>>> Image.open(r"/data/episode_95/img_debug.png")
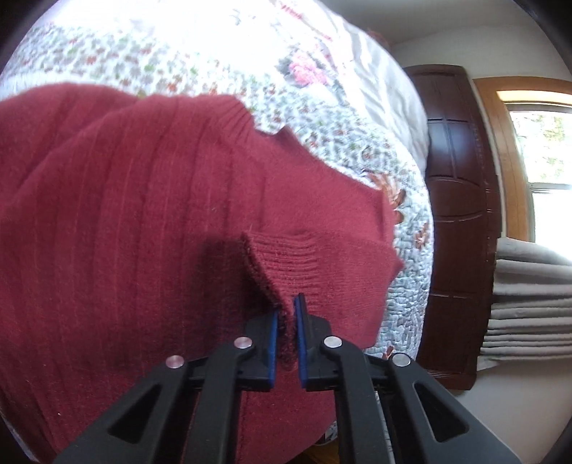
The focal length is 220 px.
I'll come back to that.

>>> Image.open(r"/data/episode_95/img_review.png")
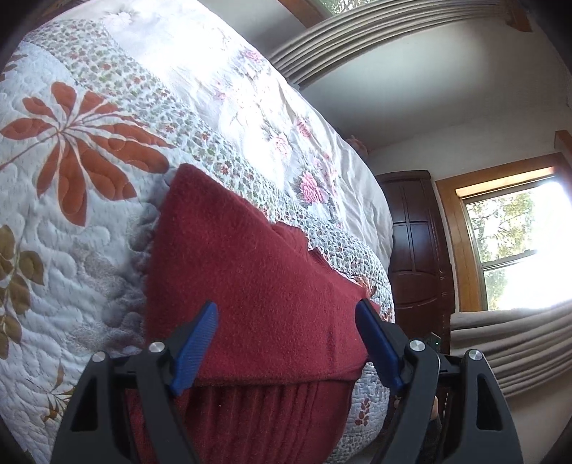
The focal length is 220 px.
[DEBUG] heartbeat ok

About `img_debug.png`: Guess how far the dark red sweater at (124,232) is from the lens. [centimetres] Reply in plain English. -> Approximately 8.8 cm.
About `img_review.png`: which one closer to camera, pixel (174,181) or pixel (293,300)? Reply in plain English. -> Pixel (174,181) is in front.
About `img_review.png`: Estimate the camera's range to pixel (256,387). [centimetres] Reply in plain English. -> Maybe 17.3 cm.
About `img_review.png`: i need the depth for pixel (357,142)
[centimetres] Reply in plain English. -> Roughly 171.1 cm from the viewpoint.
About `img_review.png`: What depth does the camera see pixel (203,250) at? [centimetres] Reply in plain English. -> It's 17.3 cm away.
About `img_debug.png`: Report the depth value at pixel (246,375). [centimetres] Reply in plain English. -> It's 6.4 cm away.
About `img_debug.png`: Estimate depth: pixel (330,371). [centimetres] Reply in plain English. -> About 6.6 cm.
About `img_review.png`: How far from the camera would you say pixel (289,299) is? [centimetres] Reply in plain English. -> Maybe 22.9 cm.
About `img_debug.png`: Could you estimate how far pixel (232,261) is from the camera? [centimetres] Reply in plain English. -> Its depth is about 12.8 cm.
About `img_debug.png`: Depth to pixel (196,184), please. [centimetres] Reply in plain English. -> Close to 12.1 cm.
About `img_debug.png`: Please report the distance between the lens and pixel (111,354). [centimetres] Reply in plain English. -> Close to 7.4 cm.
